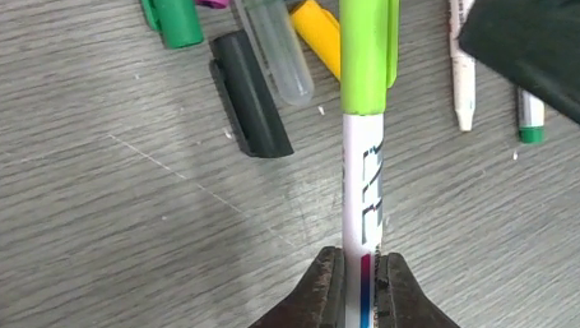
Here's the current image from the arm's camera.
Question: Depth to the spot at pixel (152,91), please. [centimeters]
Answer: 17.4 centimeters

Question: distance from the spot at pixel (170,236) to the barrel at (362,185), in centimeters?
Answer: 7.2 centimeters

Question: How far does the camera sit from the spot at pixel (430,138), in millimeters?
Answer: 213 millimeters

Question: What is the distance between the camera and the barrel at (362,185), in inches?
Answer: 5.3 inches

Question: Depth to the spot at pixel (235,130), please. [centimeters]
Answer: 18.4 centimeters

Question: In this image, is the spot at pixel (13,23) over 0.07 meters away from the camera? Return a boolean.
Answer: True

